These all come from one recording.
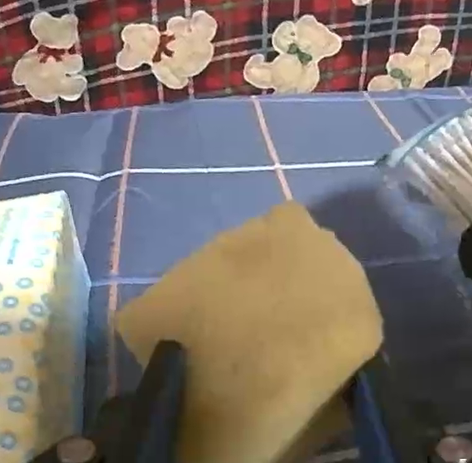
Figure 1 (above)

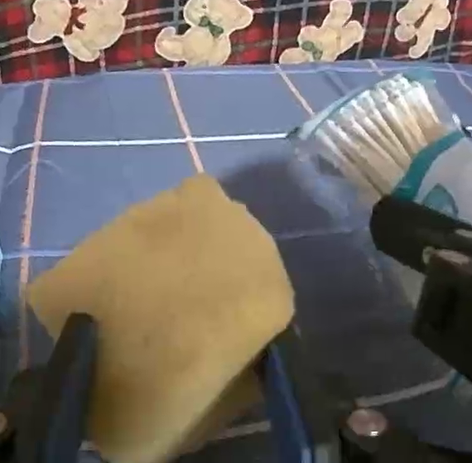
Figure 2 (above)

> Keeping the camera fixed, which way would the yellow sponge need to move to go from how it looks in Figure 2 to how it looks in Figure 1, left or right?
right
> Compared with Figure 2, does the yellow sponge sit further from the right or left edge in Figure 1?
left
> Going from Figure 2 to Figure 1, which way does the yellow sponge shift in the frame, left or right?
right
